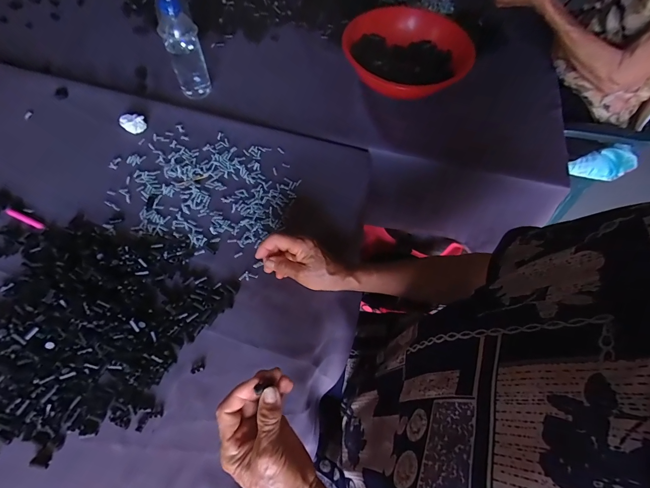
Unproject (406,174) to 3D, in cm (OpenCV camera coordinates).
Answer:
(15.5, -13.1, 62.1)

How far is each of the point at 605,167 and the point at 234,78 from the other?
891 millimetres

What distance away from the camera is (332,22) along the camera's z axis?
78.1 centimetres

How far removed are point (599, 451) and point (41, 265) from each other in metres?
0.628

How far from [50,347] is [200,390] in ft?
0.610

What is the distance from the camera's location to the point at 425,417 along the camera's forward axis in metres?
0.282

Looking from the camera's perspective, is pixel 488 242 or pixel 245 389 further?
pixel 488 242

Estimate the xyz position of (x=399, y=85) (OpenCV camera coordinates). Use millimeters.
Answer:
(134, -282, 582)

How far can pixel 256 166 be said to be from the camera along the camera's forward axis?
57.2cm

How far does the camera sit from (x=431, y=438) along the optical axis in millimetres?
261

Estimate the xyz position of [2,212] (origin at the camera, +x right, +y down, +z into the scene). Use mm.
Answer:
(-499, -49, 504)

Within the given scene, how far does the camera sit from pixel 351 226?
1.846 feet

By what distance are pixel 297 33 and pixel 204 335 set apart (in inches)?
26.98

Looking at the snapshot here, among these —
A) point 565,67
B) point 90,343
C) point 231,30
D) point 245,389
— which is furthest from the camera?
point 231,30

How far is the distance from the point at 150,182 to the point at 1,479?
41.4 centimetres

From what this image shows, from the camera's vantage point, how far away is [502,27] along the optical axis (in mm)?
686

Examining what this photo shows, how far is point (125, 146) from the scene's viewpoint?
0.577m

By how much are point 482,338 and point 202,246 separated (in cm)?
40.0

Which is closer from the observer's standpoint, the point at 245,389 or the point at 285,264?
the point at 245,389

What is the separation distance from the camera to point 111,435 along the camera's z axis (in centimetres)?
38.5

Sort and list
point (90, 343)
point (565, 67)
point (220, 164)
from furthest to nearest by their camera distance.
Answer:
point (565, 67)
point (220, 164)
point (90, 343)

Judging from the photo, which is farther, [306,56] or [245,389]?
[306,56]

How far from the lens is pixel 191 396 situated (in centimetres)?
41.2
